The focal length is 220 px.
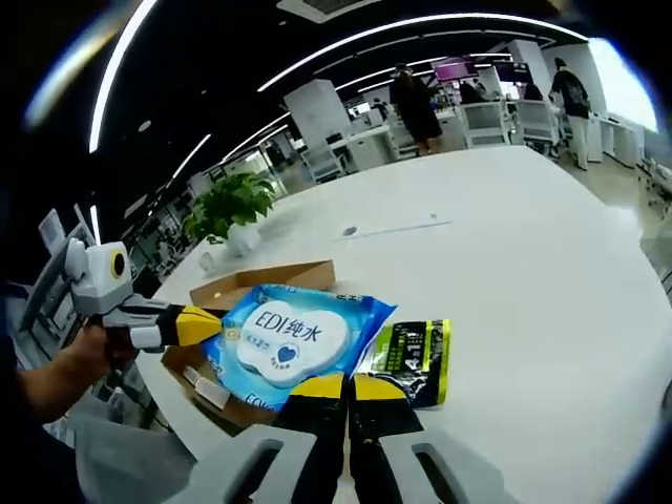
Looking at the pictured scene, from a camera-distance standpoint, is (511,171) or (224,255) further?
(224,255)

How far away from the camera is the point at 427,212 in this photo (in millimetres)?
485

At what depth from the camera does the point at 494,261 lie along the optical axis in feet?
0.970

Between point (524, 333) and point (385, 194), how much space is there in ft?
1.884

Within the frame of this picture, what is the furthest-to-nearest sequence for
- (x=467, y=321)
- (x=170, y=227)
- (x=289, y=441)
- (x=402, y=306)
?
(x=170, y=227) → (x=402, y=306) → (x=467, y=321) → (x=289, y=441)

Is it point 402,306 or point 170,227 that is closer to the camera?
point 402,306

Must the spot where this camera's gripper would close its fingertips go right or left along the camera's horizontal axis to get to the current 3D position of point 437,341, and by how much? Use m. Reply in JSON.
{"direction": "right", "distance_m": 0.101}

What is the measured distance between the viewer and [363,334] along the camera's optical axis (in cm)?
14.5

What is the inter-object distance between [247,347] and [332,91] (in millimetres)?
6261

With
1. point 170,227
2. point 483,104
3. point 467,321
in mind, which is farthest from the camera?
point 170,227

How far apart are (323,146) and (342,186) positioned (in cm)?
247.8

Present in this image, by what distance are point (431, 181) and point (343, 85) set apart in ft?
20.648

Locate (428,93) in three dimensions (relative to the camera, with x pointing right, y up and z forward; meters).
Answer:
(0.943, 2.001, 1.813)

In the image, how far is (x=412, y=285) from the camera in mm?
340

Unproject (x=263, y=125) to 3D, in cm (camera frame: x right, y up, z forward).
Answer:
(-228.0, 396.3, 486.6)

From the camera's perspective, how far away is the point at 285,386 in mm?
132

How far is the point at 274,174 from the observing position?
17.408 feet

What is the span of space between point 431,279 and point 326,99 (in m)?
5.772

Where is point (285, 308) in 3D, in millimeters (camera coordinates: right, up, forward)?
(-55, -35, 193)

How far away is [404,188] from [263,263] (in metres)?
0.498

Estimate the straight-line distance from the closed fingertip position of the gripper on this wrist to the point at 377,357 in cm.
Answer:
15.3

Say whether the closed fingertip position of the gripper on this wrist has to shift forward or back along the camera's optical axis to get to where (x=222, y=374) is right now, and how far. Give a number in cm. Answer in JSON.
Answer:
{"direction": "forward", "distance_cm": 2.4}

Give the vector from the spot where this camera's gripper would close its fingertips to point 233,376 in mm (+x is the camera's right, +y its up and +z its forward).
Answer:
(-102, -31, 21)

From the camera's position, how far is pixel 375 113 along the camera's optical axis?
441.4 cm

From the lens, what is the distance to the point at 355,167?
3246 millimetres

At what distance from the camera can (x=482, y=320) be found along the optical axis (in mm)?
238

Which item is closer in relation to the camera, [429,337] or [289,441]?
[289,441]
